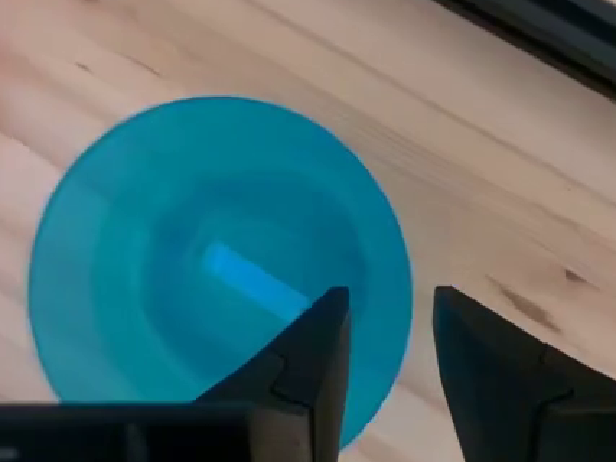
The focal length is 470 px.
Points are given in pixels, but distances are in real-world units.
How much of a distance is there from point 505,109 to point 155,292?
15.7 centimetres

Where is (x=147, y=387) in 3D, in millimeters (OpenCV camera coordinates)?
(-64, 63, 196)

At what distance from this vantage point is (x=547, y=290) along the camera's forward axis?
16.9 centimetres

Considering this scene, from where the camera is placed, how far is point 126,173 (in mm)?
196

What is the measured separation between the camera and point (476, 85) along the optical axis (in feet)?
0.568

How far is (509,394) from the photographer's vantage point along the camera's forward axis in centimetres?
6.6

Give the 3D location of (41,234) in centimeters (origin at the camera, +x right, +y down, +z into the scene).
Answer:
(-11.0, 0.1, 20.5)

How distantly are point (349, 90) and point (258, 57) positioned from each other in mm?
40

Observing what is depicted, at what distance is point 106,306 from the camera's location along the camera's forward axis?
200 millimetres

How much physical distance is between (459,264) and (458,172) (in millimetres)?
36

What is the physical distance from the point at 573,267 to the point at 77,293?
0.649 feet

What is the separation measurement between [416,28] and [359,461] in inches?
6.73

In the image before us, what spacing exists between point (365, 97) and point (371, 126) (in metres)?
0.012

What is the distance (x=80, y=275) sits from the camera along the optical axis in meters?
0.201

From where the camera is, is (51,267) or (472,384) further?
(51,267)

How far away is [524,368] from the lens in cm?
6.5

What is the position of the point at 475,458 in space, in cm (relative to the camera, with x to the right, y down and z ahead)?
(3.0, 4.0, 8.0)

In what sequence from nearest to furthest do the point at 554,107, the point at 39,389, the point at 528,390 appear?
the point at 528,390
the point at 554,107
the point at 39,389

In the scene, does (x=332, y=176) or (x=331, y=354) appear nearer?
(x=331, y=354)

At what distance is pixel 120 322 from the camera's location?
19.9 centimetres

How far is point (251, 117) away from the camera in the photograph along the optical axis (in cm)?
18.3

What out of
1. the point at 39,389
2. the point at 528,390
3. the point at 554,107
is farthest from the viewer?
the point at 39,389

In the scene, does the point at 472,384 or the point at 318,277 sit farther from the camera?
the point at 318,277
